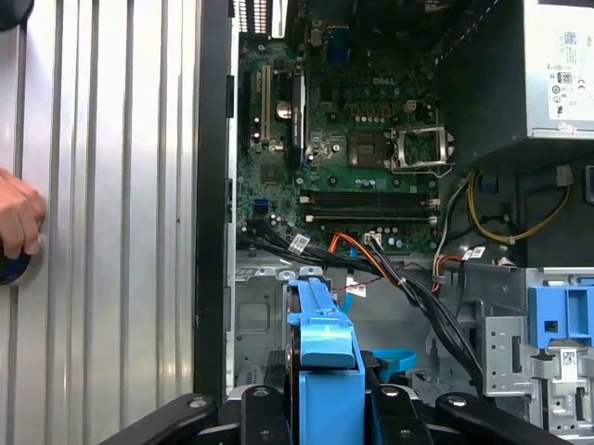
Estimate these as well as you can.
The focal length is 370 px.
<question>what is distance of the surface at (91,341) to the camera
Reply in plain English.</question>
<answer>In camera coordinates, the surface at (91,341) has a depth of 410 mm.</answer>
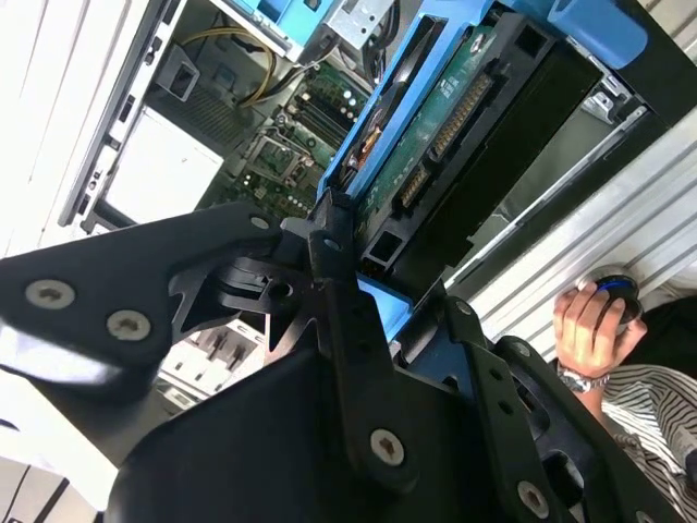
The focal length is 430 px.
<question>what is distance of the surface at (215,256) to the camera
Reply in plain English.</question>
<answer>In camera coordinates, the surface at (215,256) has a depth of 93 mm.</answer>
